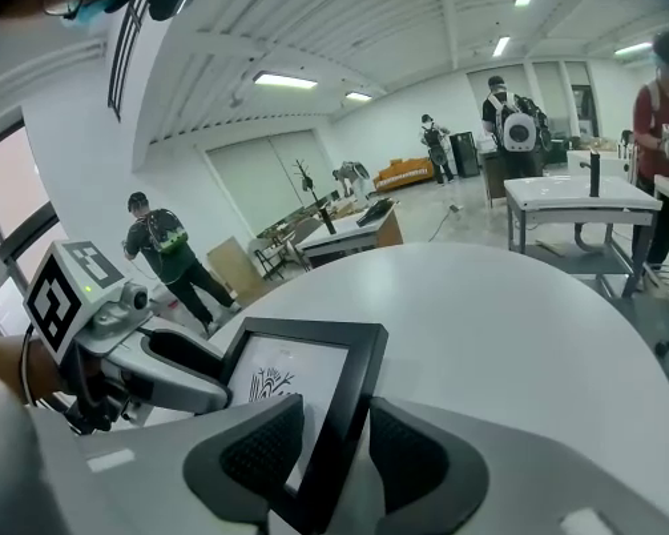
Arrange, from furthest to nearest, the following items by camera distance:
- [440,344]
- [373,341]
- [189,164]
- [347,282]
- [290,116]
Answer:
[290,116], [189,164], [347,282], [440,344], [373,341]

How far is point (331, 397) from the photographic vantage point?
0.096 meters

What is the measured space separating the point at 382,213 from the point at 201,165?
3239 mm

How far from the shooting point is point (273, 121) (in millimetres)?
3921

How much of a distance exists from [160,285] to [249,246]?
1.608 m

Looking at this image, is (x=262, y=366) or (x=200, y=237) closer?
(x=262, y=366)

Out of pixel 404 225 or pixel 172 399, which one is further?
pixel 404 225

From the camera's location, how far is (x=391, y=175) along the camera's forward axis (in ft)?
17.640

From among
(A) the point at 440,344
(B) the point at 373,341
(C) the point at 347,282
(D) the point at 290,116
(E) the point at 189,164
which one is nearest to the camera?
(B) the point at 373,341

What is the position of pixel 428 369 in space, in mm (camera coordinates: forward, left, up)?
(121, -67, -70)

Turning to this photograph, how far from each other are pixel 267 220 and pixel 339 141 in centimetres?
354.9

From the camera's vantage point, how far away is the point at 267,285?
3146 mm

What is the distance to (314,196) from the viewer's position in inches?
181.75

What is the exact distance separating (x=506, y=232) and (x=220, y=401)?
8.498 ft

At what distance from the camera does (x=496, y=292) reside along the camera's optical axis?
14.6 centimetres

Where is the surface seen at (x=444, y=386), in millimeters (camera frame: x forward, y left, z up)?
(105, -72, -75)

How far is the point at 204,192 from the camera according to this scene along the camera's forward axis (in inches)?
112.25

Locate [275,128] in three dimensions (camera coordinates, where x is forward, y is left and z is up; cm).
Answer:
(401.3, 127.2, 310.5)

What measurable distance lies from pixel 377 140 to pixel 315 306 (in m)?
6.206

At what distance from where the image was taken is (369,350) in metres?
0.101

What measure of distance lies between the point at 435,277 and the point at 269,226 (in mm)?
4093

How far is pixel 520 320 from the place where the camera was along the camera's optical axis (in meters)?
0.113

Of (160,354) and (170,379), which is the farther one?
(160,354)
